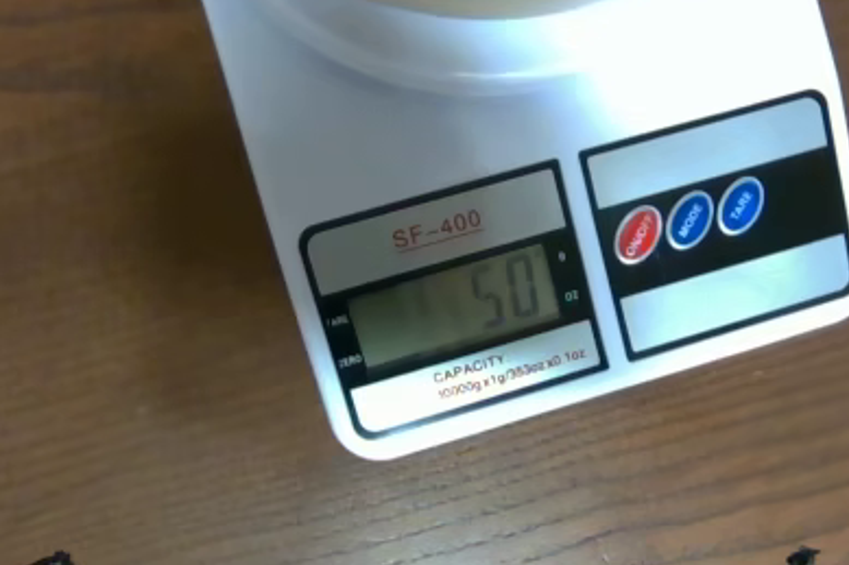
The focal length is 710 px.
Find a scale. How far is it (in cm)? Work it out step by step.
Pixel: (559, 186)
Edge pixels: (269, 220), (833, 61)
Size in pixels = sqrt((833 - 269)^2 + (220 - 61)^2) = 586 px
Physical size: about 14.8 cm
Distance from the camera = focal length * physical size / size in pixels = 710 * 14.8 / 586 = 17.9 cm
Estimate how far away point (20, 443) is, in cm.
18.5
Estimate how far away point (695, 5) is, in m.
0.178
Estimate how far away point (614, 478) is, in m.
0.200
